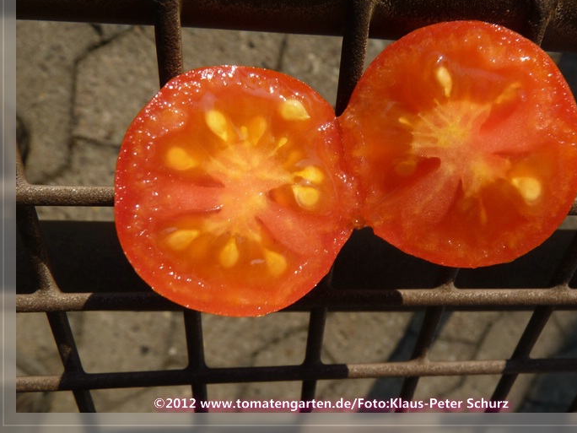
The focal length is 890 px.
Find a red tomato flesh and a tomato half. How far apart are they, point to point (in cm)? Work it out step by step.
Red tomato flesh: at (233, 191), depth ≈ 12.6 cm
Tomato half: at (464, 144), depth ≈ 12.6 cm
Gap in the image plane ≈ 3.3 cm
Depth gap = 12.6 - 12.6 = 0.0 cm
Total distance = sqrt(gap in the image plane^2 + depth gap^2) = sqrt(3.3^2 + 0.0^2) = 3.3 cm
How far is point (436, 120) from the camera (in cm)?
12.6
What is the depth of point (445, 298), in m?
0.141
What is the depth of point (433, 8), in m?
0.123
